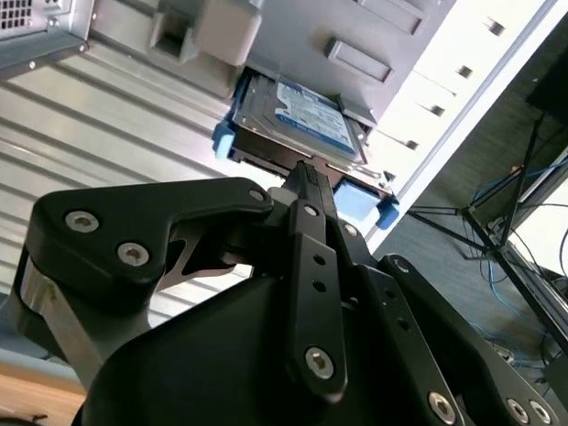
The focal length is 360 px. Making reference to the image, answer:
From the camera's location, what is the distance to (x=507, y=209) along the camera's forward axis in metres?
1.340

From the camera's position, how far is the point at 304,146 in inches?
8.15

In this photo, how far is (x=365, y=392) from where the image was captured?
0.071 meters

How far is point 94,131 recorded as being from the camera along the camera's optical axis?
35.8 centimetres

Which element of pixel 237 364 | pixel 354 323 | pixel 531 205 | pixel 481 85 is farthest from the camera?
pixel 531 205

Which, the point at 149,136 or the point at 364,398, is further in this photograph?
the point at 149,136

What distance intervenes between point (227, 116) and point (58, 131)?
24.7cm

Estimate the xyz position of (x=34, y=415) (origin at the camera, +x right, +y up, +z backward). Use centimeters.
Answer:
(-59.6, -48.4, -85.6)

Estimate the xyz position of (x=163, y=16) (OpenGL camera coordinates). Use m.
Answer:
(-0.090, 0.147, -0.267)

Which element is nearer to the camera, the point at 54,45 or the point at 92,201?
the point at 92,201

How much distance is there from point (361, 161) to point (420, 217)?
1042mm

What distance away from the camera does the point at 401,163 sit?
376mm

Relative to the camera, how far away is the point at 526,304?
1.656 m

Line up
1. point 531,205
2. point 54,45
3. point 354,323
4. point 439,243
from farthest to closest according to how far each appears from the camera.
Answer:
point 439,243 → point 531,205 → point 54,45 → point 354,323

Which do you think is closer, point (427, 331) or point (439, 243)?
point (427, 331)

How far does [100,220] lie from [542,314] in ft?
3.583

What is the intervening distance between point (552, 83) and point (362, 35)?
108.9 cm

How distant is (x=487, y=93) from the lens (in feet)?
1.100

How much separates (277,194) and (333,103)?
216 mm

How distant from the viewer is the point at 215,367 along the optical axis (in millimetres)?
63

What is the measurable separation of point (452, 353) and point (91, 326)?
0.085 metres

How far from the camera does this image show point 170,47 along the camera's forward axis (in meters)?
0.284

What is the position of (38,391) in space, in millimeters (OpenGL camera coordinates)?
(-554, -404, -810)
